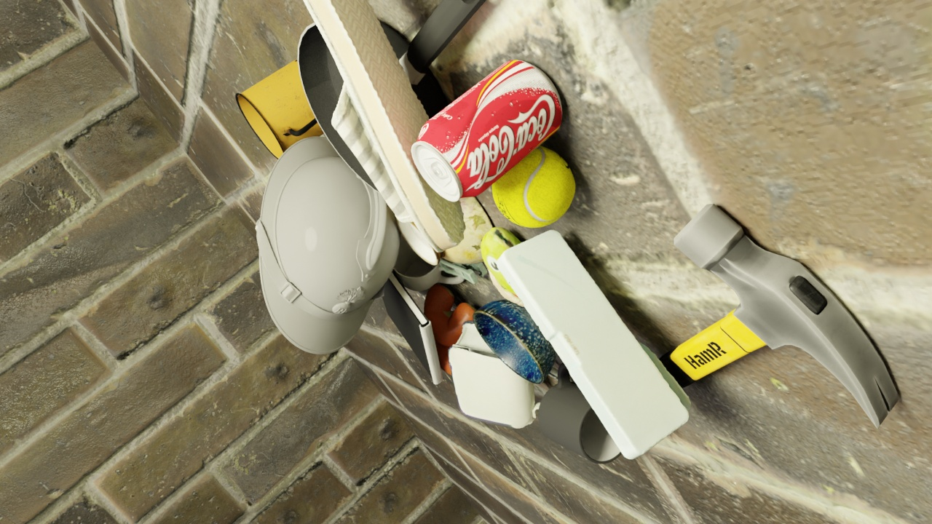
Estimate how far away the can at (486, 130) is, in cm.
48.9
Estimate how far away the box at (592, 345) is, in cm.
58.4
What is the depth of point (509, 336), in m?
0.766
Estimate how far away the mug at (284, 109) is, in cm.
85.2
